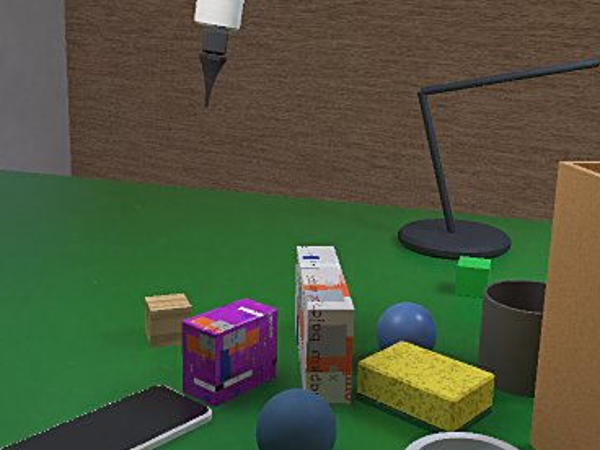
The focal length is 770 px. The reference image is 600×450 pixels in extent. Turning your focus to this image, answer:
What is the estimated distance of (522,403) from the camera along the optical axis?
646 millimetres

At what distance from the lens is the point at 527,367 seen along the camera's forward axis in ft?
2.132

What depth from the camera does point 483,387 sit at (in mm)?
609

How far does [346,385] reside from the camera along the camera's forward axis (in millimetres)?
639

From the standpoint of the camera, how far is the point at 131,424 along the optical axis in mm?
596

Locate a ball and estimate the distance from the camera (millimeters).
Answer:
[295, 431], 521 millimeters

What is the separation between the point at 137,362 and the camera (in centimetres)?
71.6

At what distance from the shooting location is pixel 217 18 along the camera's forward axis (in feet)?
2.714

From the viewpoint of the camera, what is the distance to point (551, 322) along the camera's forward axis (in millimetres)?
545

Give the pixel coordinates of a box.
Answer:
(229, 351)
